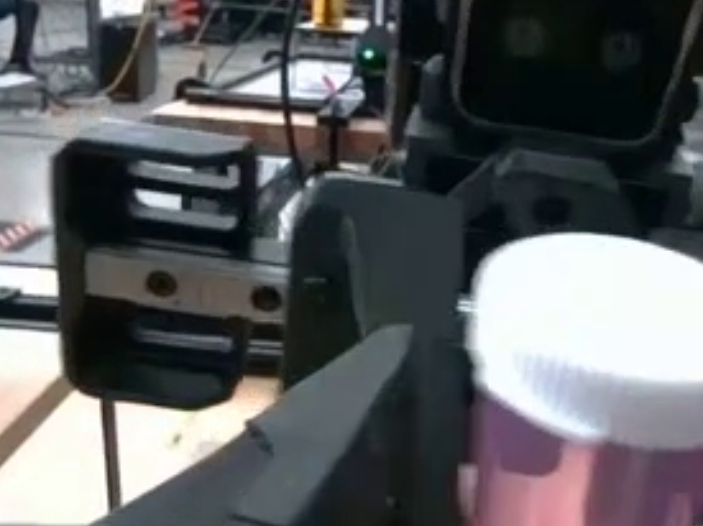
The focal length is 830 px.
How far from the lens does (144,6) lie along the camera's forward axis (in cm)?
510.8

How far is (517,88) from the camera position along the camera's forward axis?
6.69 inches

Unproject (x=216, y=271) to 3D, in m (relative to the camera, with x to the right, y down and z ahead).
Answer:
(-0.026, 0.002, 0.174)

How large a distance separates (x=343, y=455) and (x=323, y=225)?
3.21 inches

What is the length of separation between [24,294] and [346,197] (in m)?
0.642

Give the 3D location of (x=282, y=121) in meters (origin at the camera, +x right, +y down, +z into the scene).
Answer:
(-0.128, -0.278, 1.650)

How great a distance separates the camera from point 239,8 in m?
5.203

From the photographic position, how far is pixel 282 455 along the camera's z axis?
0.237 ft

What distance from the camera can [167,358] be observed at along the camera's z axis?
0.617ft

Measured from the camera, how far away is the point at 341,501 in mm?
72

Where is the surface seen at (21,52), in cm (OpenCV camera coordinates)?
(-188.1, -123.2, 512.1)

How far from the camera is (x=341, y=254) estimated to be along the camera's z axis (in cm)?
15.0

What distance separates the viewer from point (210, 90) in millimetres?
1775

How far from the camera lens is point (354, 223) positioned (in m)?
0.147
